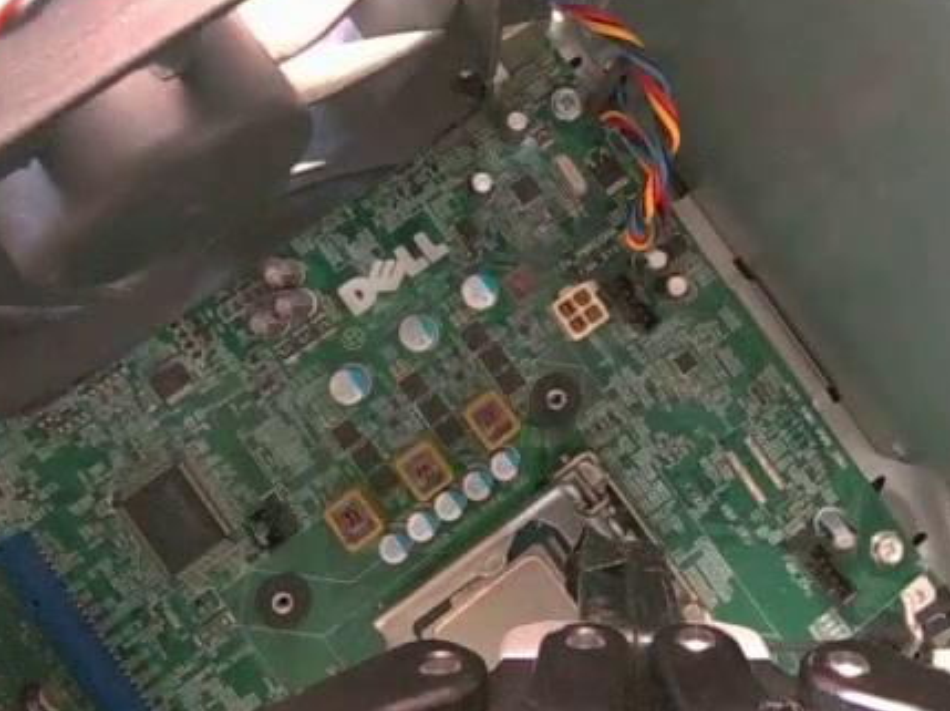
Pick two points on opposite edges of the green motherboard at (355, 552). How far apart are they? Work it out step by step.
Actual size ≈ 16.2 cm
Endpoints: (138, 692), (743, 305)
Size in pixels = sqrt((743 - 138)^2 + (692 - 305)^2) = 718 px
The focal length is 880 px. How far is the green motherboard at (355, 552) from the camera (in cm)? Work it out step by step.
Distance from the camera = focal length * actual size / size in pixels = 880 * 16.2 / 718 = 19.9 cm
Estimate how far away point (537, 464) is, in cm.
20.5
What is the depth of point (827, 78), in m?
0.136
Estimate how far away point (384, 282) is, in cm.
20.7
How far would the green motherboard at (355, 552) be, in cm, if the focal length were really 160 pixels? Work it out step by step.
Distance from the camera = focal length * actual size / size in pixels = 160 * 16.2 / 718 = 3.6 cm
